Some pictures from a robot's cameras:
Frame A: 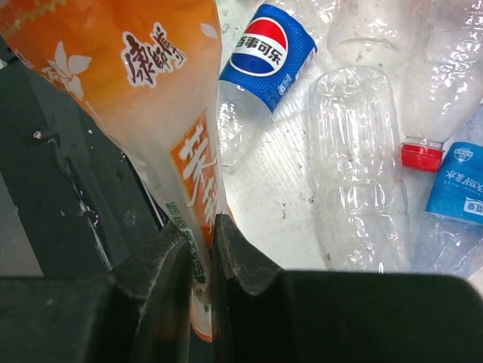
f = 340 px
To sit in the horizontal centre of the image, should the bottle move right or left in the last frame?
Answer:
left
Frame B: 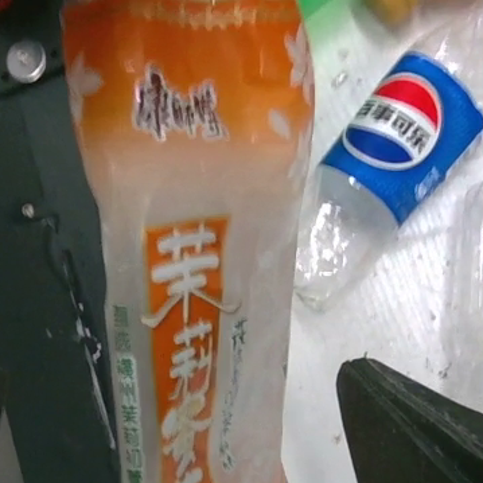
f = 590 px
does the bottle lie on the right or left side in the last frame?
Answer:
right
